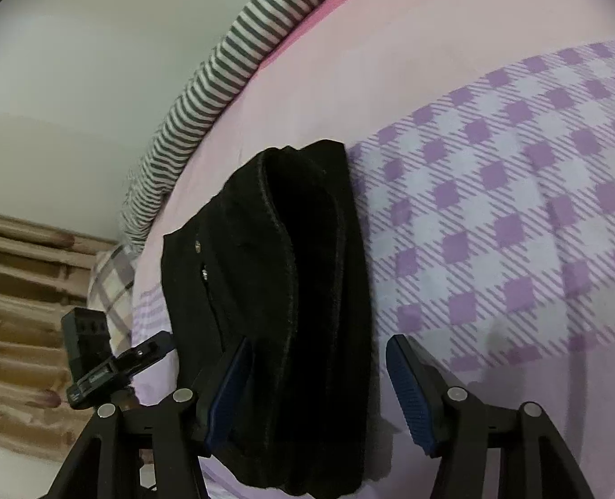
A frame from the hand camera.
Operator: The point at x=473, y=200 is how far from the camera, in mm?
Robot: 105 millimetres
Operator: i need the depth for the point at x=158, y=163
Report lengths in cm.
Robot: 48.0 centimetres
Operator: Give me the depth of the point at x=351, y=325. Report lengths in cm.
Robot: 12.7 centimetres
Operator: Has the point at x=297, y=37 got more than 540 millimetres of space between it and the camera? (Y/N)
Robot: N
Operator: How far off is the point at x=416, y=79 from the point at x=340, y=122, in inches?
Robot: 2.6 inches
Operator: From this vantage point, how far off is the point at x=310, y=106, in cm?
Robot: 22.2 centimetres
